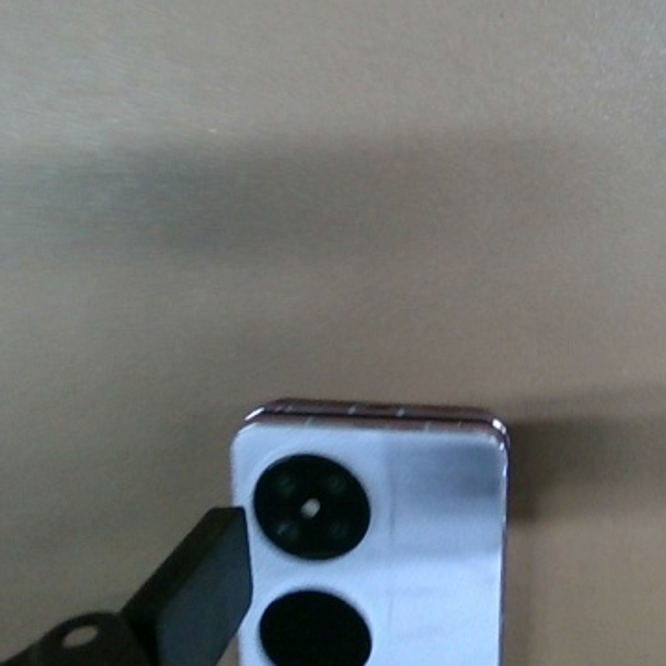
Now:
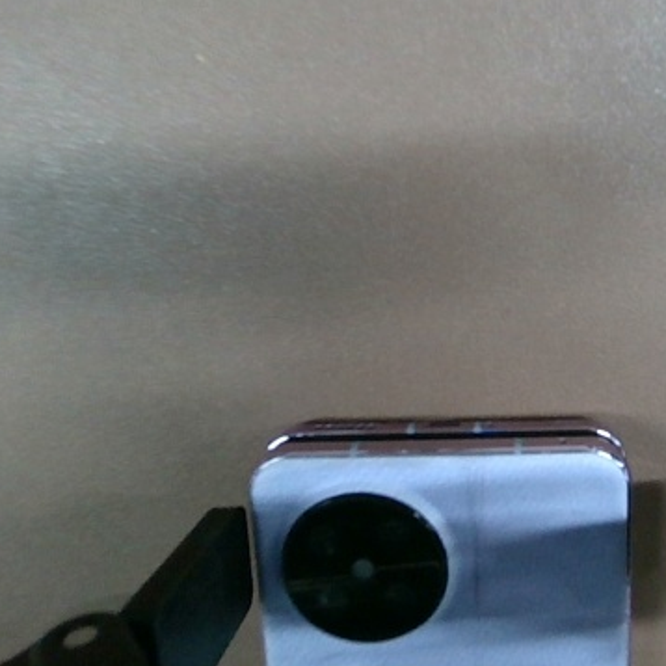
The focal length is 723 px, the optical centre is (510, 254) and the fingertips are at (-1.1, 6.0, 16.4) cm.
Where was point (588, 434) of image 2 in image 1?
[480, 421]
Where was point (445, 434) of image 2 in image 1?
[376, 415]
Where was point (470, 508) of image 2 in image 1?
[389, 470]
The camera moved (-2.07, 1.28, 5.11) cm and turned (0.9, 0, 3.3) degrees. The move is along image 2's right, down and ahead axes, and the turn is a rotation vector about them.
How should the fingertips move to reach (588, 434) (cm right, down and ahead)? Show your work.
Match in image 1: (480, 421)
Lens distortion: small
Without the rotation = (480, 421) rotated by (-0.9, 0, -3.3) degrees = (490, 434)
Disparity in x = 490 - 588 = -98 px
Pixels from centre = 490 - 510 = -20 px
Depth = (focal length * move right - pixels from centre * move ahead) / disparity = (723 * (-2.07) - (-20) * 5.11) / (-98) = (-1496.61 - (-102.2)) / (-98) = -1394.41 / (-98) = 14.2 cm
Right of the camera = (x - centre x) * depth / focal length = (588 - 510) * 14.2 / 723 = 1.5 cm
Down from the camera = (y - centre y) * depth / focal length = (434 - 254) * 14.2 / 723 = 3.5 cm
Offset = (right, down, depth) - fingertips = (1.5, 3.5, 14.2) - (-1.1, 6.0, 16.4) = (2.6, -2.5, -2.2) cm
Between the fingers? no
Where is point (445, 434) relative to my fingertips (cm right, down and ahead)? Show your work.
Match in image 1: (376, 415)
Lens distortion: small
Without the rotation = (376, 415) rotated by (-0.9, 0, -3.3) degrees = (385, 434)
Disparity in x = 385 - 445 = -60 px
Pixels from centre = 385 - 510 = -125 px
Depth = (focal length * move right - pixels from centre * move ahead) / disparity = (723 * (-2.07) - (-125) * 5.11) / (-60) = (-1496.61 - (-638.75)) / (-60) = -857.86 / (-60) = 14.3 cm
Right of the camera = (x - centre x) * depth / focal length = (445 - 510) * 14.3 / 723 = -1.3 cm
Down from the camera = (y - centre y) * depth / focal length = (434 - 254) * 14.3 / 723 = 3.6 cm
Offset = (right, down, depth) - fingertips = (-1.3, 3.6, 14.3) - (-1.1, 6.0, 16.4) = (-0.2, -2.4, -2.1) cm
Between the fingers? no
